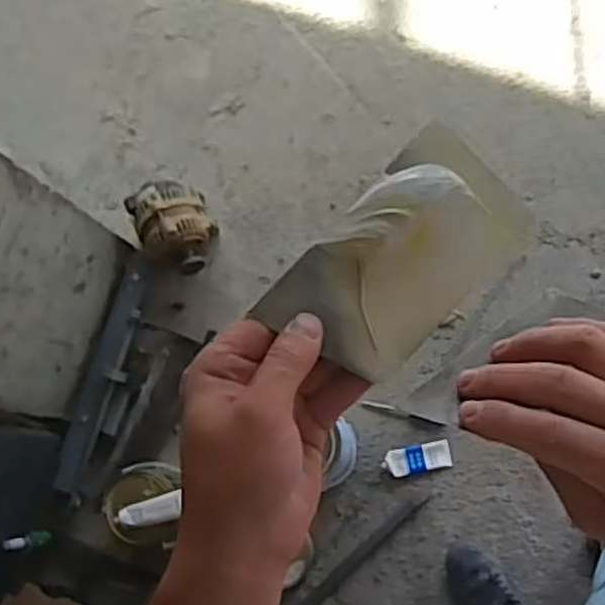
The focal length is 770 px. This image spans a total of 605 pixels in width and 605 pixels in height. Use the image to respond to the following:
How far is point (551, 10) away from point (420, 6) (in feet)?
0.91

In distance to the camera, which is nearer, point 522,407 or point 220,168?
point 522,407

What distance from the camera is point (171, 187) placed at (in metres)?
1.67

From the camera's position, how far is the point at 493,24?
1.73 meters

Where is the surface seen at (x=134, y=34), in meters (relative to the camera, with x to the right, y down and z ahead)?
(-0.370, -0.588, 1.907)

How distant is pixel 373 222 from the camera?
0.39 metres

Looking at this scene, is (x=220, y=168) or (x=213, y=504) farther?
(x=220, y=168)

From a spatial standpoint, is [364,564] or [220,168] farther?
[220,168]

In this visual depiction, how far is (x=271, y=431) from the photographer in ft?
1.15

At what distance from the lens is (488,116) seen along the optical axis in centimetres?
166.9

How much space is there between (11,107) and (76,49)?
0.652ft

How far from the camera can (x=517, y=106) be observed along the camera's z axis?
167.5cm

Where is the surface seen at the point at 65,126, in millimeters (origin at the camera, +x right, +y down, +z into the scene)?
(-527, -383, 1891)

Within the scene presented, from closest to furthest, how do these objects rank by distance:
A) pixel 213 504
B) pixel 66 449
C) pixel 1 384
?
pixel 213 504 < pixel 1 384 < pixel 66 449

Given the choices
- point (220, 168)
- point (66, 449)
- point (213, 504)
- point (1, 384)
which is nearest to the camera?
point (213, 504)

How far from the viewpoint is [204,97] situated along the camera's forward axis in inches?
71.79

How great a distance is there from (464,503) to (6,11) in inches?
61.53

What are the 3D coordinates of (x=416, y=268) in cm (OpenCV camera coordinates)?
(5.8, -1.6, 39.3)

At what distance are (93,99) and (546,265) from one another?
1081mm

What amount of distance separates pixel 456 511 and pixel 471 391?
1.22 meters

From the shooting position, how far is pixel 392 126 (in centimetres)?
170.0

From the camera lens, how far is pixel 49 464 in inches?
64.31

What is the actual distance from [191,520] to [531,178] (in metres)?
1.42
